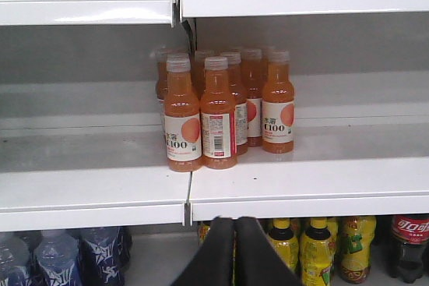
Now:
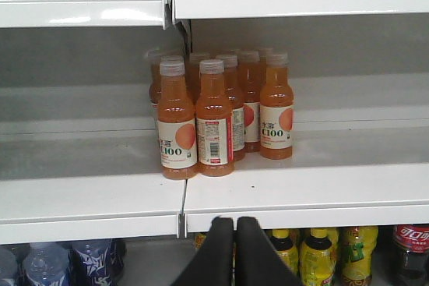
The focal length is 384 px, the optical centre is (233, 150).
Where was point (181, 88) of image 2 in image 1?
[187, 84]
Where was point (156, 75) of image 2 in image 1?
[162, 72]
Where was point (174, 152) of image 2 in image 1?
[180, 145]
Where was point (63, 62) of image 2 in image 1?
[72, 60]
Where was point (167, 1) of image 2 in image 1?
[175, 0]
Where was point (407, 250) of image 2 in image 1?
[404, 242]
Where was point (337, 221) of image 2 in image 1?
[337, 210]
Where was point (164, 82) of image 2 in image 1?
[170, 78]
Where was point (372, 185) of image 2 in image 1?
[370, 178]
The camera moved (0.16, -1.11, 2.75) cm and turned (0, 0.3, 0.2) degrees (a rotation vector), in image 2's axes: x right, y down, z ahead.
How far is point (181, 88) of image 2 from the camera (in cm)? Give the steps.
Match in image 1: (187, 84)
Lens distortion: small
With the camera's turn undone = (187, 84) rotated by (0, -0.3, -0.2) degrees = (185, 84)
Disparity in x = 185 - 181 = 4 px, too small to triangulate
Depth ~ 62.4 cm
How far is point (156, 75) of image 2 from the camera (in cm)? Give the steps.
Match in image 1: (162, 72)
Lens distortion: small
With the camera's turn undone = (162, 72) rotated by (0, -0.3, -0.2) degrees = (160, 72)
Disparity in x = 160 - 156 = 4 px, too small to triangulate
Depth ~ 72.0 cm
